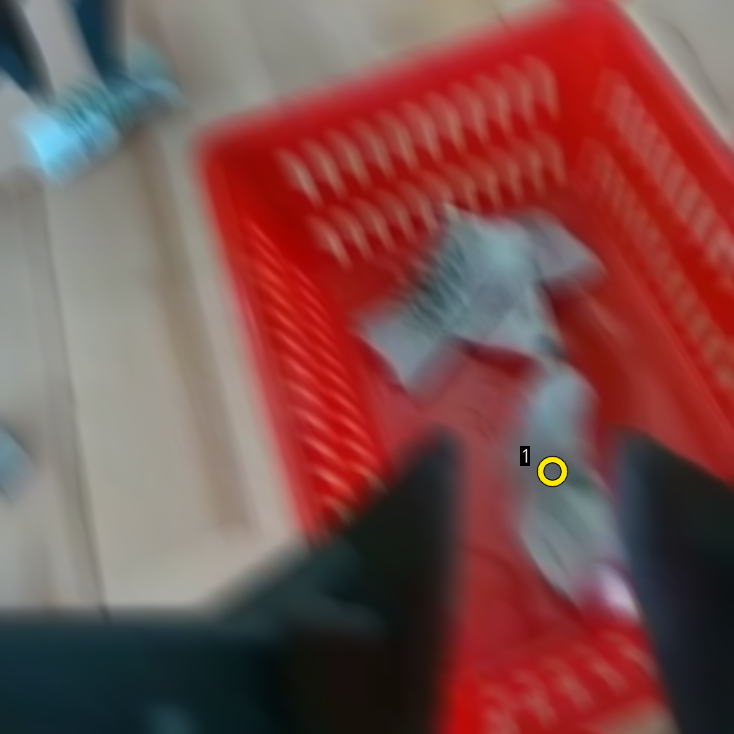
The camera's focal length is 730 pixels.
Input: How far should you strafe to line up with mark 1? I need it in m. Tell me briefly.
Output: Seen from the wrist camera, mark 1 is offset from the fingertips by 0.010 m right.
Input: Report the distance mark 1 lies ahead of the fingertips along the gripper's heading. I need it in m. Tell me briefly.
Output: The axial distance from the jaws to mark 1 is 0.063 m.
